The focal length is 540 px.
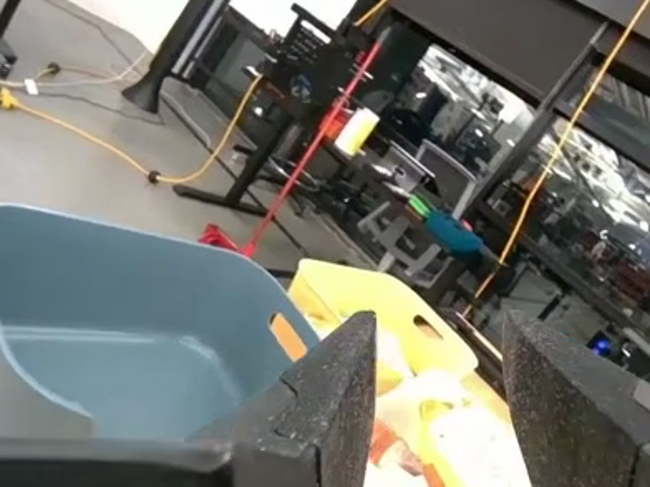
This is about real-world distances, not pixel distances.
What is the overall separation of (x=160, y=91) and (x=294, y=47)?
1690 millimetres

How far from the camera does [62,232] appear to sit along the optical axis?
0.324 meters

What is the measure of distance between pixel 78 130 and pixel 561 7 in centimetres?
280.9

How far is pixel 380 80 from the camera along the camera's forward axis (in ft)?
12.446

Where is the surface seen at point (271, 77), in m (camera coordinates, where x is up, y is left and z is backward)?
(0.718, 0.224, -2.343)

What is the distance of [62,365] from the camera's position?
33.9 centimetres

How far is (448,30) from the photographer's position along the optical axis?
3500 mm

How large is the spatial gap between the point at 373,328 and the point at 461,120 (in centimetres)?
365.5

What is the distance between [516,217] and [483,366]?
277.4 cm

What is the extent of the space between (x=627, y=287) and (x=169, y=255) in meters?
3.294

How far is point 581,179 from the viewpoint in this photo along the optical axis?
318.5 cm

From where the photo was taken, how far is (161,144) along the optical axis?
3156mm

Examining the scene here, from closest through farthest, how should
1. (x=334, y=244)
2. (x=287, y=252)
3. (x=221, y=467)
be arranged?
(x=221, y=467) < (x=287, y=252) < (x=334, y=244)

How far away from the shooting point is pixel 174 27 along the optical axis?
334.8 cm

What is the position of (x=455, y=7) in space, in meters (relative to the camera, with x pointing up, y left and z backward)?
(1.581, -0.874, -3.484)

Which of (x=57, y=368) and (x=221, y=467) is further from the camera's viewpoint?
(x=57, y=368)

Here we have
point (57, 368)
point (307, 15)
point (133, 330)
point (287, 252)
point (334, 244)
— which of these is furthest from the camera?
point (334, 244)

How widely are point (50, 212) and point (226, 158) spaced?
3.278m

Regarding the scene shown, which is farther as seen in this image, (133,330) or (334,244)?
(334,244)

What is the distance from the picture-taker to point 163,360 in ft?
1.291

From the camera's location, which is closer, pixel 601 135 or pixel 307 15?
pixel 307 15

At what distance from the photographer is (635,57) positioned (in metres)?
2.845

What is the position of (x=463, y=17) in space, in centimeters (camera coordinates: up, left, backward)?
(150.2, -92.1, -344.9)
